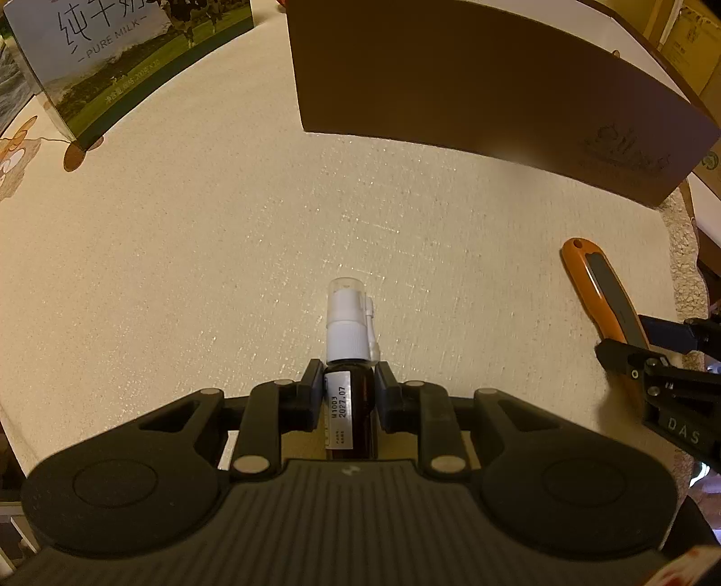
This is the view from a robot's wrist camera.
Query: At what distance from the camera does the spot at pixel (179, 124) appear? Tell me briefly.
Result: Roughly 255 mm from the viewpoint.
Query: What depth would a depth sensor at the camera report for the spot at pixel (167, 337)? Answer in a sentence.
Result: The camera is 179 mm from the spot at pixel (167, 337).
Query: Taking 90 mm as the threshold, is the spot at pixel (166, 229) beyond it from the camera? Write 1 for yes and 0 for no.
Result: 1
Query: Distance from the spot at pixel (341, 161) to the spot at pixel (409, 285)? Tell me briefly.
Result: ~104 mm
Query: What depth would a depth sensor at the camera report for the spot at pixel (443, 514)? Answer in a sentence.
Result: It's roughly 47 mm from the lens.
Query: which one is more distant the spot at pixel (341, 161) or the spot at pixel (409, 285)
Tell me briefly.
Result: Farther: the spot at pixel (341, 161)
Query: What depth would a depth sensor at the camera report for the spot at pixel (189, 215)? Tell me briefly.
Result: Around 213 mm.
